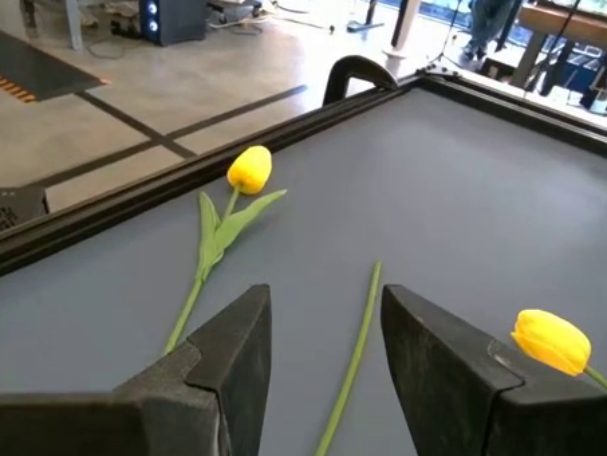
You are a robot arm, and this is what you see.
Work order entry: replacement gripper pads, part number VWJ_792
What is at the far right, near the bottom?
A yellow tulip

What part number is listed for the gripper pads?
The part number listed is VWJ_792.

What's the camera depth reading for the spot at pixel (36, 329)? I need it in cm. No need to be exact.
25 cm.

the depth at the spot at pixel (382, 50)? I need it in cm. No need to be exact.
372 cm.

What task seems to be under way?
Picking up artificial-looking flowers

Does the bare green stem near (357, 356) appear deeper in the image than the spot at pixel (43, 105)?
No.

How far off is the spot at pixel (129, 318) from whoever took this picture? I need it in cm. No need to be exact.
27 cm.

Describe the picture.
Two dark gripper fingers reach over a grey table holding yellow tulips and a bare green stem, with a workshop-like room behind.

